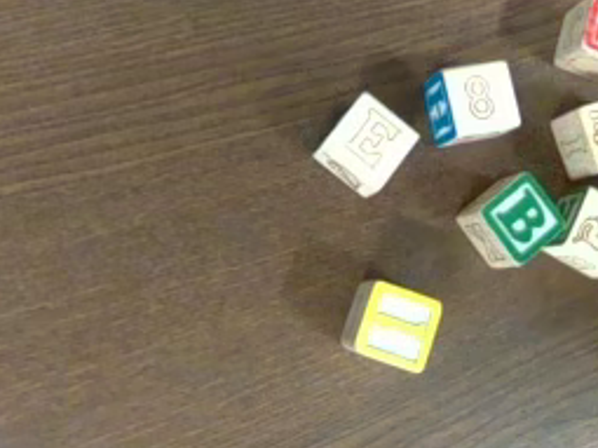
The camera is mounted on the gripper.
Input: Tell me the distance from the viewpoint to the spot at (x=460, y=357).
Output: 13.4 inches.
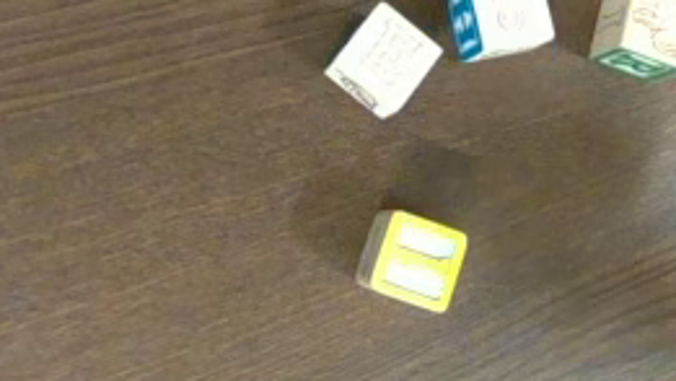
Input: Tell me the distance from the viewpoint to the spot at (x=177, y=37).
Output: 13.0 inches.
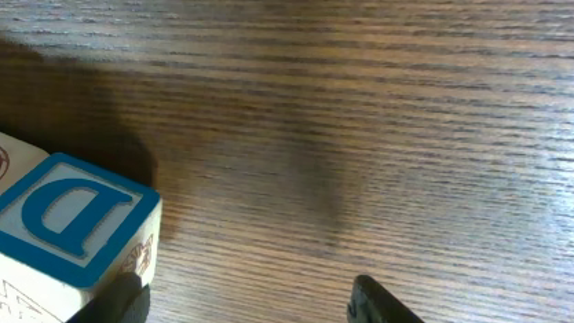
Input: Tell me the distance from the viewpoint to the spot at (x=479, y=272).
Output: 4.1 inches.
